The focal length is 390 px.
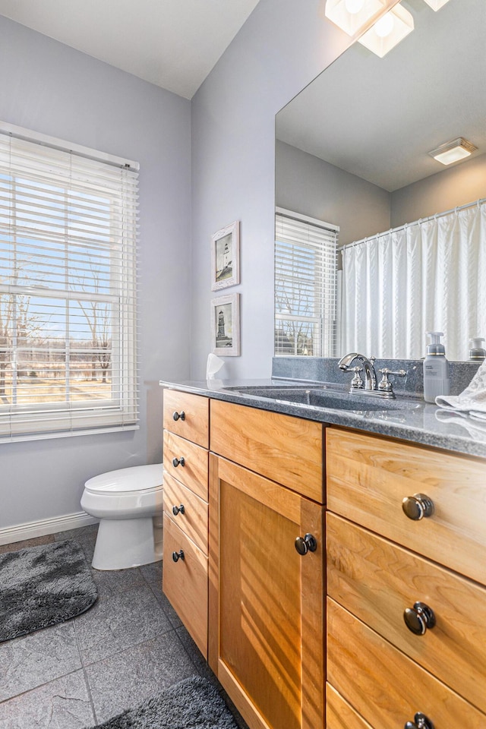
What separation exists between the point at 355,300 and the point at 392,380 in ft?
1.21

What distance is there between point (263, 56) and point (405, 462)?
7.28ft

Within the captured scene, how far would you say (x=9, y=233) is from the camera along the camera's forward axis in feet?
7.08

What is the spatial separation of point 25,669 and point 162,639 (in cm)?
45

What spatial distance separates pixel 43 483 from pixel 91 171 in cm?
191

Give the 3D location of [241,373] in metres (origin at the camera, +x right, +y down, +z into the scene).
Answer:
(-0.01, 0.05, 2.22)

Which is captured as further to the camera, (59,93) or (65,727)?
(59,93)

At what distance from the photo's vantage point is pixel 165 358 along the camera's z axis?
8.86 ft

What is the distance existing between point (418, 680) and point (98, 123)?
2.95 metres

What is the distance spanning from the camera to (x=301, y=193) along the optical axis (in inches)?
67.8

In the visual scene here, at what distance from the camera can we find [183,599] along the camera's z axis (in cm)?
136

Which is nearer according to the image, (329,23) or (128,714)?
(128,714)

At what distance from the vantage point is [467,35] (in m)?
1.08

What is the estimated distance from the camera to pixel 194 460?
1304mm

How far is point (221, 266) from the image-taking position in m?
2.36

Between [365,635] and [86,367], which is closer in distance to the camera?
[365,635]

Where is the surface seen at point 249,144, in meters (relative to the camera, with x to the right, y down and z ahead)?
(0.04, -1.20, 2.11)

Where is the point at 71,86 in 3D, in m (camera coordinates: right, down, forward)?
(-1.04, -1.68, 2.33)

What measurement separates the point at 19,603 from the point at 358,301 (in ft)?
6.11

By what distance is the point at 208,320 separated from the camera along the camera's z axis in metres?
2.58

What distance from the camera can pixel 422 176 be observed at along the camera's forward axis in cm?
123

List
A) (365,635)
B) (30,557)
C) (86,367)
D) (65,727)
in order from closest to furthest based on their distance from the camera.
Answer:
1. (365,635)
2. (65,727)
3. (30,557)
4. (86,367)

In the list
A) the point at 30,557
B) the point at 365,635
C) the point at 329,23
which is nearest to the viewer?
the point at 365,635
